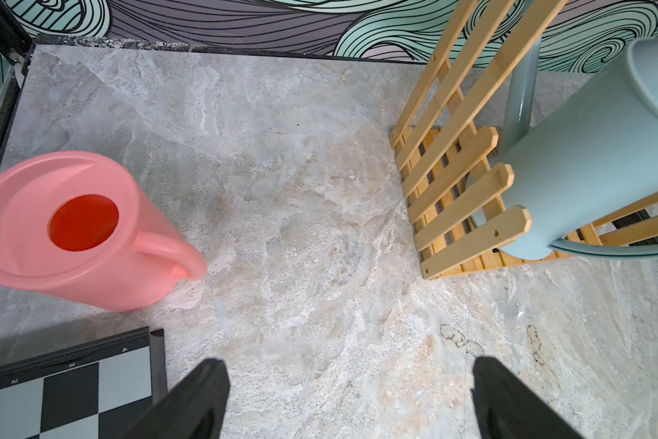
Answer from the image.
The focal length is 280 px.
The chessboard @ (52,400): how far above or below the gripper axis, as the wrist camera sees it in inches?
Jog 5.0 inches down.
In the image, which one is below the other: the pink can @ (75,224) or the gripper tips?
In the image, the gripper tips are below the pink can @ (75,224).
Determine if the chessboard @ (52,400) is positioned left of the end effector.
Yes
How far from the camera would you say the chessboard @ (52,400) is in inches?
It's 8.3 inches away.
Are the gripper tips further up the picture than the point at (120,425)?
Yes.
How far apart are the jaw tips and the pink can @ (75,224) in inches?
It's 9.1 inches.
